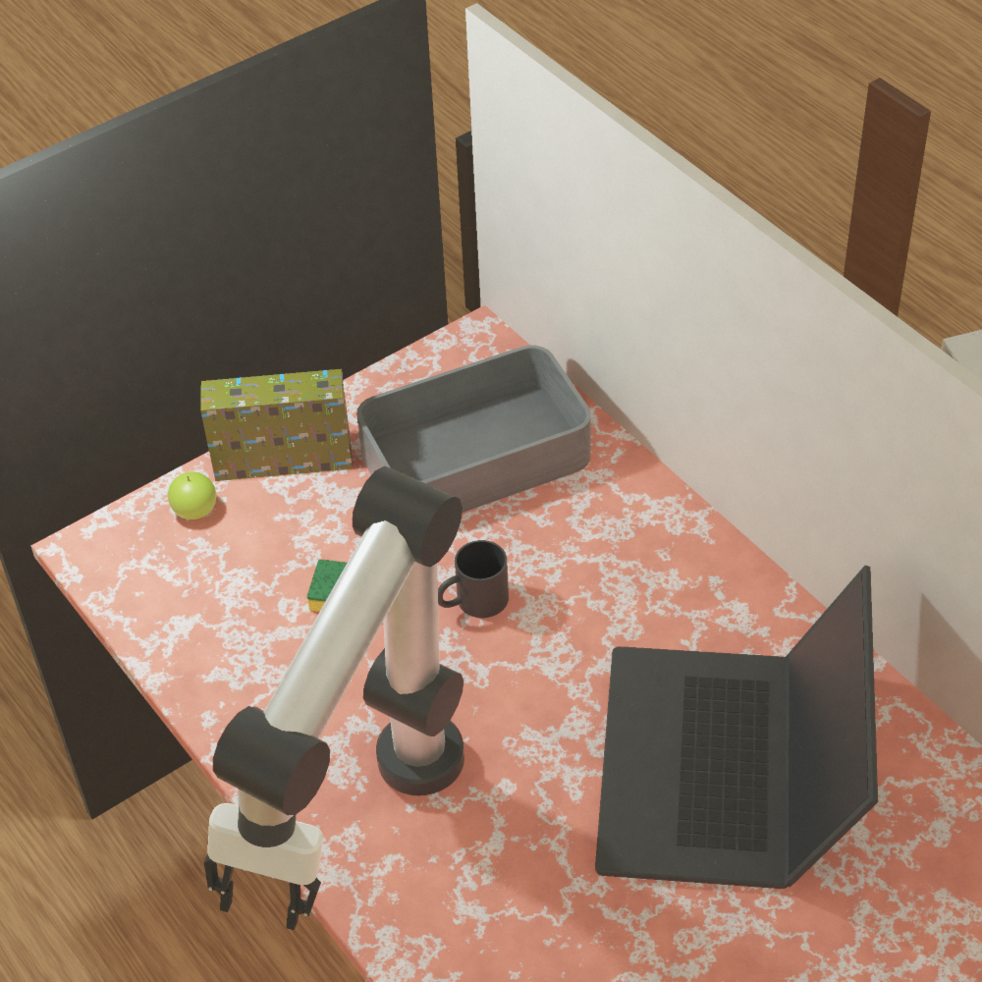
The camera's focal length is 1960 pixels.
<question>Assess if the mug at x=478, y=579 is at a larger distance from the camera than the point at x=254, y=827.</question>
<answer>Yep.</answer>
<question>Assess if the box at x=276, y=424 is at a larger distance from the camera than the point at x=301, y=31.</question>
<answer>Nope.</answer>
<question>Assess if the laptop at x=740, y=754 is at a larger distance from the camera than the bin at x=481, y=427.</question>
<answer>Nope.</answer>
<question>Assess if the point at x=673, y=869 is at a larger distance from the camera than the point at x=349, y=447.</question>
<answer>Nope.</answer>
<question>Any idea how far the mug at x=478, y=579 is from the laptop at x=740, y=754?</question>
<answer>1.4 feet</answer>
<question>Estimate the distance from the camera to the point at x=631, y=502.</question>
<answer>The camera is 9.4 feet from the point at x=631, y=502.</answer>
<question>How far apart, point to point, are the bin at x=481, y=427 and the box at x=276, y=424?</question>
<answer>My estimate is 1.1 feet.</answer>
